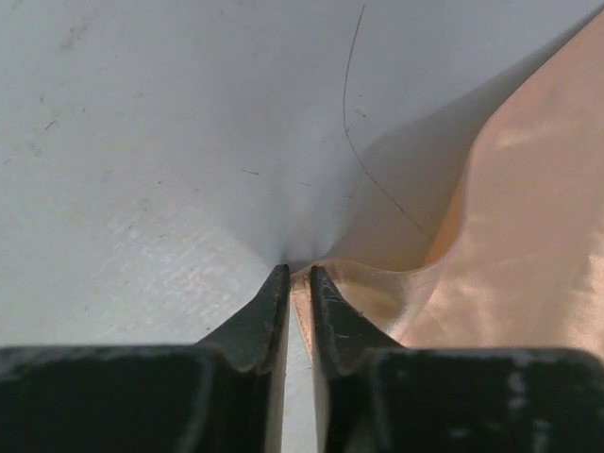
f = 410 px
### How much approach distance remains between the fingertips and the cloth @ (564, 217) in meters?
0.021 metres along the approach axis.

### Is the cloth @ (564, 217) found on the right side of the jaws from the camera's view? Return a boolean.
True

